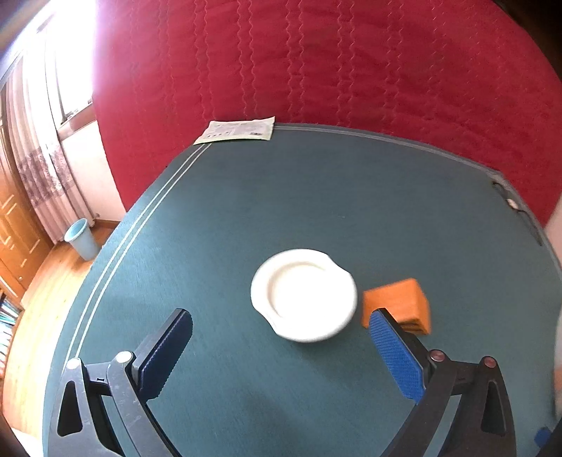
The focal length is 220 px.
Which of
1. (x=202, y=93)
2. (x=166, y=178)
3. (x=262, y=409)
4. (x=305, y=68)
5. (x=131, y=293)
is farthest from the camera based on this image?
(x=202, y=93)

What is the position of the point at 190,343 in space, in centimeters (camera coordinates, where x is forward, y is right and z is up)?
(13.2, -6.5, -6.9)

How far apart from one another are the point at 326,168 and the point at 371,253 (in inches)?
5.83

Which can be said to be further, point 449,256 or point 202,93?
point 202,93

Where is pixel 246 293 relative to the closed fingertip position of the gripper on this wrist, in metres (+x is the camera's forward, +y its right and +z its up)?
(0.028, -0.026, -0.001)

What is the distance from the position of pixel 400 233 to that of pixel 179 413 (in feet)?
0.80

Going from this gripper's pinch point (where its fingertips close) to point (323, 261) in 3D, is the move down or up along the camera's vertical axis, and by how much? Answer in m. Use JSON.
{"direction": "up", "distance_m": 0.024}

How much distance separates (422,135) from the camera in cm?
36.4

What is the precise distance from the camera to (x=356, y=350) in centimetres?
12.7

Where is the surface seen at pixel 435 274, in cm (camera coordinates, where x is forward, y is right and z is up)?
(16.3, 14.1, -2.6)

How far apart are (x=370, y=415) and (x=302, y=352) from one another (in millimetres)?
65

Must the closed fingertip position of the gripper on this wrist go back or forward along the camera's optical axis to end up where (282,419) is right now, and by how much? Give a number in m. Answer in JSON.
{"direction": "back", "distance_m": 0.031}

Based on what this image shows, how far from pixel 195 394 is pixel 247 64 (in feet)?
1.69

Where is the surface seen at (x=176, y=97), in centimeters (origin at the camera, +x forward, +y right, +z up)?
(37.7, -25.0, 35.1)

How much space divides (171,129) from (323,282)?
1.751 feet

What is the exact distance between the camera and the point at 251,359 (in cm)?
12.6

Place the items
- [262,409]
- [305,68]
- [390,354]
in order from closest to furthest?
[390,354] < [262,409] < [305,68]

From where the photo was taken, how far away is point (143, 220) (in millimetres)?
217

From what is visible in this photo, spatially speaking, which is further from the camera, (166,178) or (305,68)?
(305,68)

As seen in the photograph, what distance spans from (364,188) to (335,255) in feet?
0.38

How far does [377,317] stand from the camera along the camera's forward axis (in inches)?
3.78

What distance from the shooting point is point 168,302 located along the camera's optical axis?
0.15 m

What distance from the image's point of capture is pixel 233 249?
0.613 feet

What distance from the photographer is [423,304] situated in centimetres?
12.8

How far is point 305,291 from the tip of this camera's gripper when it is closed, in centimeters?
1.7

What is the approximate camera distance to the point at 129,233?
20.4 cm

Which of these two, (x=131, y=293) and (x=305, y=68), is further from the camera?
(x=305, y=68)
